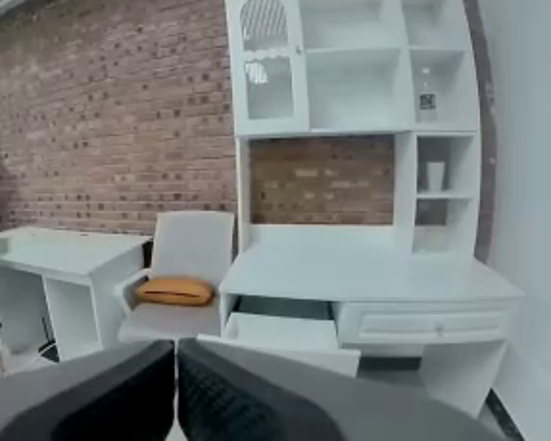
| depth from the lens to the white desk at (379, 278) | 1.04 meters |
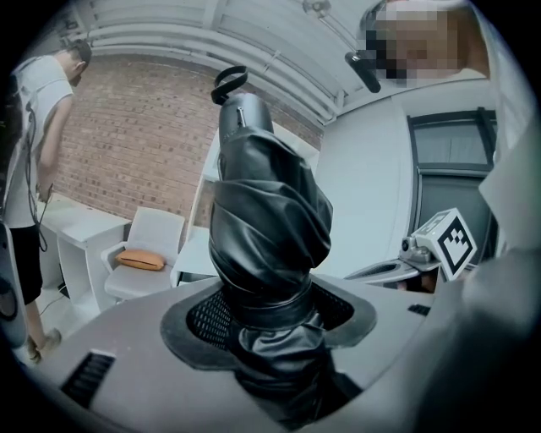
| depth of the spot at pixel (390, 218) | 0.86 meters |
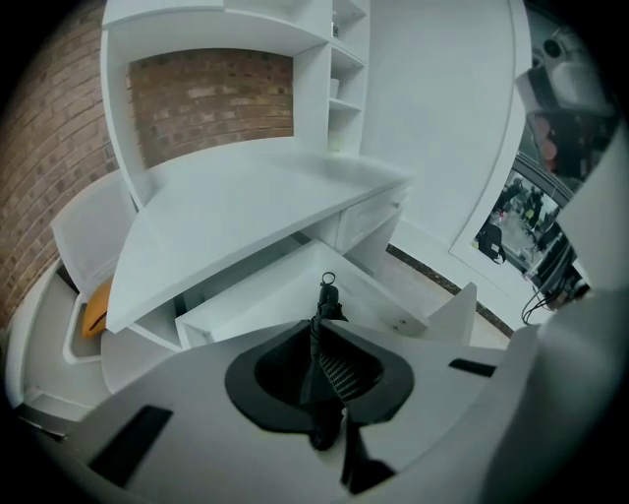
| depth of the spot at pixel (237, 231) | 0.19 meters |
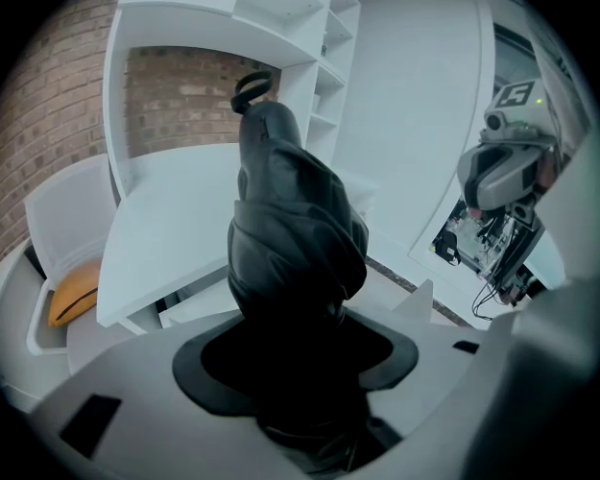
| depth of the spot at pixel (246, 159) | 0.08 meters |
